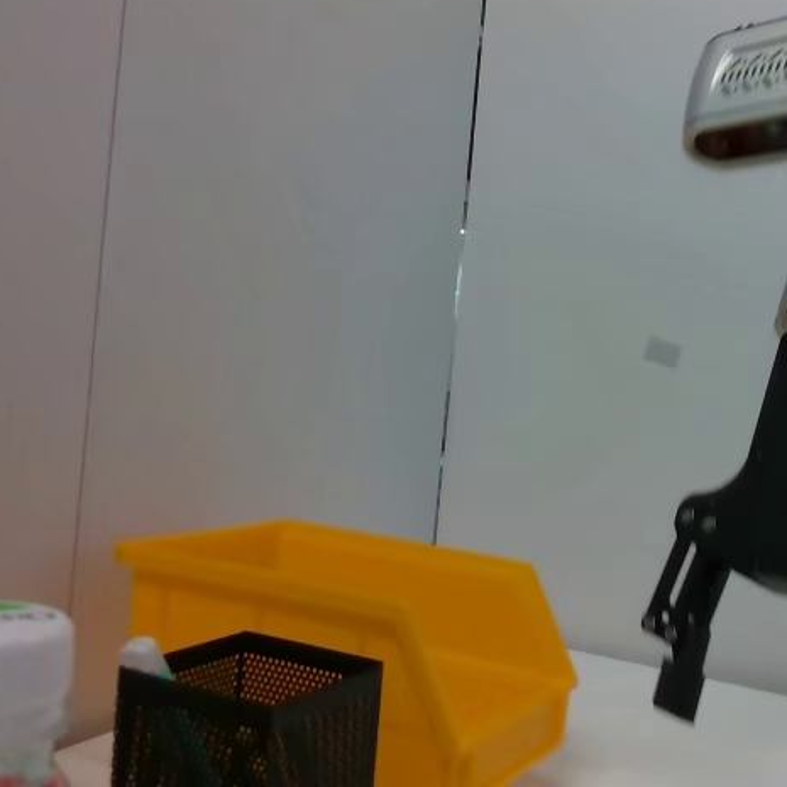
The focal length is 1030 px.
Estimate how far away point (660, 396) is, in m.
0.869
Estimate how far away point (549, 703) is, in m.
0.550
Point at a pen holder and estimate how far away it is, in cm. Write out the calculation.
Location: (258, 709)
Endpoints: (117, 709), (379, 709)
Apparent span = 379 - 117 = 262 px
True span ~ 9.5 cm
Depth = focal length * true span / apparent span = 1030 * 9.5 / 262 = 37.3 cm
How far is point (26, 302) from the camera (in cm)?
54.4
